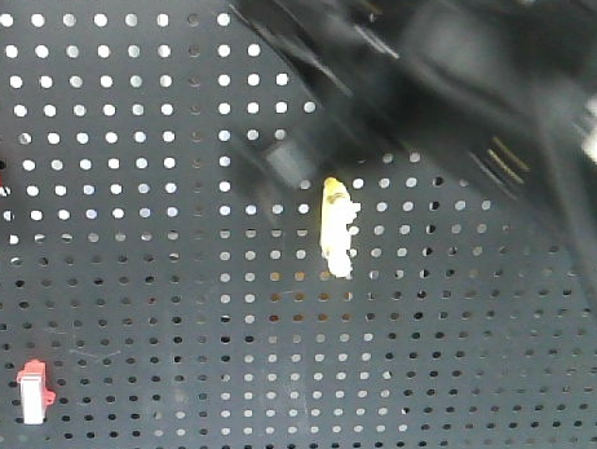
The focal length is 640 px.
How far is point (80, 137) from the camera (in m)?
0.353
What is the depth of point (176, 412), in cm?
44.5
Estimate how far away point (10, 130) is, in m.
0.350
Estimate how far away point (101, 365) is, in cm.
42.6
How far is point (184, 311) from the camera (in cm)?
41.1
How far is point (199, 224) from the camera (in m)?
0.384
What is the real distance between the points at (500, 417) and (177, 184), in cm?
29.0
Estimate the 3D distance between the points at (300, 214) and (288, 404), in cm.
14.5
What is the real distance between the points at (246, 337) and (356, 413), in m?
0.104
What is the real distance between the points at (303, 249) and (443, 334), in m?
0.119
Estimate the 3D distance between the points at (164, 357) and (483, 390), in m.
0.225
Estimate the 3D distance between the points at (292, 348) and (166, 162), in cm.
15.4
